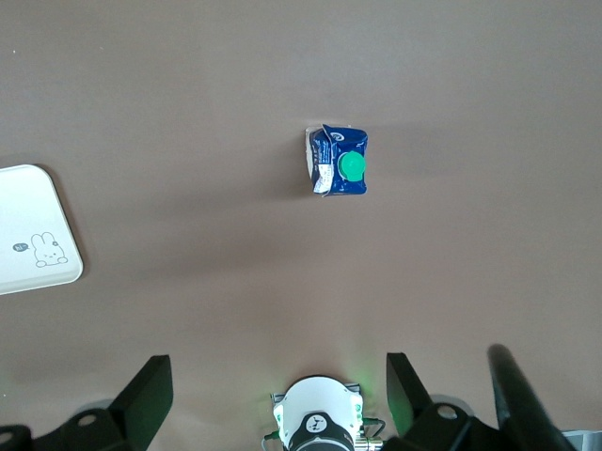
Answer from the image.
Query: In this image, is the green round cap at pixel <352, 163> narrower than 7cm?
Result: Yes
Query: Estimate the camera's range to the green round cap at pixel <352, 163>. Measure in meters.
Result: 0.427m
